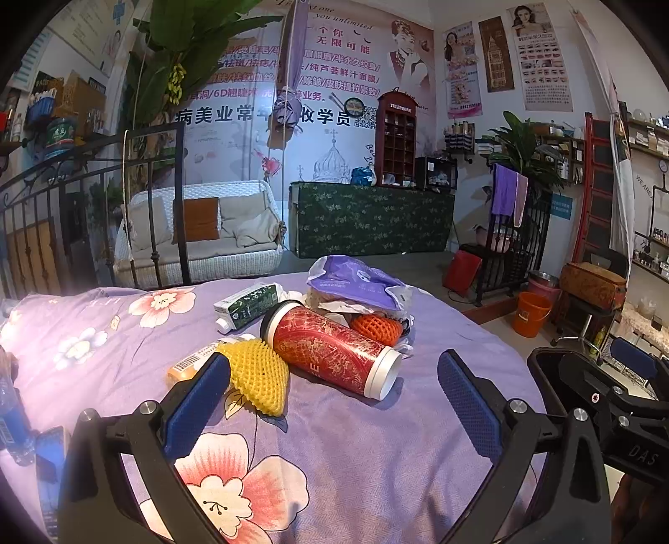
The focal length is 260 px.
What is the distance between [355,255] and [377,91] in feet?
6.640

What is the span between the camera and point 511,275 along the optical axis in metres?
1.774

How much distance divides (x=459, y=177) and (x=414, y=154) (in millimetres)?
612

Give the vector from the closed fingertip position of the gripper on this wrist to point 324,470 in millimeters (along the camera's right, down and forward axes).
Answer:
(-10, 127, 46)

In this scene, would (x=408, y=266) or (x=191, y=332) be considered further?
(x=408, y=266)

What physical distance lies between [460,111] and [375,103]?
1.083 m

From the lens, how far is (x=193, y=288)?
48.3 centimetres

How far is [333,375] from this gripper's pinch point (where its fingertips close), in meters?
0.155

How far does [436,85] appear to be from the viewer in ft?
8.512

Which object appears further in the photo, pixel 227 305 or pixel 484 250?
pixel 484 250

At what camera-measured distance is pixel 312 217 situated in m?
2.313

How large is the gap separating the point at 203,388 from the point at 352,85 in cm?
320.1

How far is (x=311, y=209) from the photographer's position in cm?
228.8

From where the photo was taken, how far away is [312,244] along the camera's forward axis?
2.401m

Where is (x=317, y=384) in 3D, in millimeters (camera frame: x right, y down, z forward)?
(-23, 124, 292)

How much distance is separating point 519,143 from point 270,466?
250.6cm

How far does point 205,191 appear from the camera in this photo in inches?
64.51

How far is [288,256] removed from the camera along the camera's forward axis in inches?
98.29

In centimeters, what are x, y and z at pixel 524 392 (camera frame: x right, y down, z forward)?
(24.9, 14.7, 25.0)

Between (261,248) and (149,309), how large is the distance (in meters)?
1.066

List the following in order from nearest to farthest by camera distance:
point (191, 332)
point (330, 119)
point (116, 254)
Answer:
point (191, 332)
point (116, 254)
point (330, 119)

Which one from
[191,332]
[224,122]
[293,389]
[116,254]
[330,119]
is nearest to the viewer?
[293,389]

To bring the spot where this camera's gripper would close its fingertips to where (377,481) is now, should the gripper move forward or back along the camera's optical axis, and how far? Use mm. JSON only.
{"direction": "forward", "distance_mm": 36}

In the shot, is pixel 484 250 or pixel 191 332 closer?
pixel 191 332

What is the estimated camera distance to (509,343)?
4.531 feet

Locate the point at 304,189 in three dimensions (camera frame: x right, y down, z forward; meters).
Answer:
(-0.289, -0.832, 2.207)

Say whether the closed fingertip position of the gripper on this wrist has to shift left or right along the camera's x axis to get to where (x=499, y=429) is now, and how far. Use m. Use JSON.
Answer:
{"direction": "right", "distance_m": 0.049}
